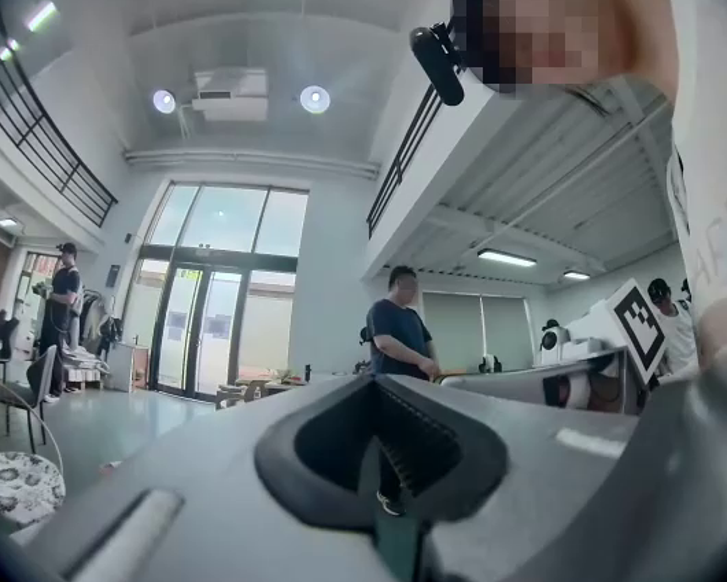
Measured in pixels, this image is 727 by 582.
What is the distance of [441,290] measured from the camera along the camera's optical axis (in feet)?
12.94

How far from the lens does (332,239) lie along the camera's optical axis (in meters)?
3.68

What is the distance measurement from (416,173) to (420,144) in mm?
604

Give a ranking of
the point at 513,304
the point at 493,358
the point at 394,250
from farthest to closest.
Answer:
the point at 513,304, the point at 493,358, the point at 394,250

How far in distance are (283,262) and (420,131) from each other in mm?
3019

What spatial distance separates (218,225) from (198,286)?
1283mm

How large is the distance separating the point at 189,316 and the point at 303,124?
4221 millimetres

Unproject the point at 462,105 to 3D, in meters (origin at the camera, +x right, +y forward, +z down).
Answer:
(0.631, 0.927, -1.165)

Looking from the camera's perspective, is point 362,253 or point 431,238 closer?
point 431,238

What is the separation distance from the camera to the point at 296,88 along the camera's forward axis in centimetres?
262.1

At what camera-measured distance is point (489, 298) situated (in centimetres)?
429.7

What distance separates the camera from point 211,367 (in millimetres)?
2996

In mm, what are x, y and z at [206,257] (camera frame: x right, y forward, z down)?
(-2943, 3315, -573)

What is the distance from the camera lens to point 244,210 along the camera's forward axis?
375.7 centimetres

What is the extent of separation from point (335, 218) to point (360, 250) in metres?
0.80

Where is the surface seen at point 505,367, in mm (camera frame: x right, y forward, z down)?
(3122, 3962, 1755)

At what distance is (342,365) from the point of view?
3206mm

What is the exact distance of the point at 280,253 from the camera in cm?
369.4

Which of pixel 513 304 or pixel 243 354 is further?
pixel 513 304

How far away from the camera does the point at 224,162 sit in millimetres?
3450

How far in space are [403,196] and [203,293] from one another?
3.68 meters

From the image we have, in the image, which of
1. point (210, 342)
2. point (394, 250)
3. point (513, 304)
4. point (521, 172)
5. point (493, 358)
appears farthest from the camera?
point (513, 304)

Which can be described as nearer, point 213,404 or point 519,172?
point 519,172
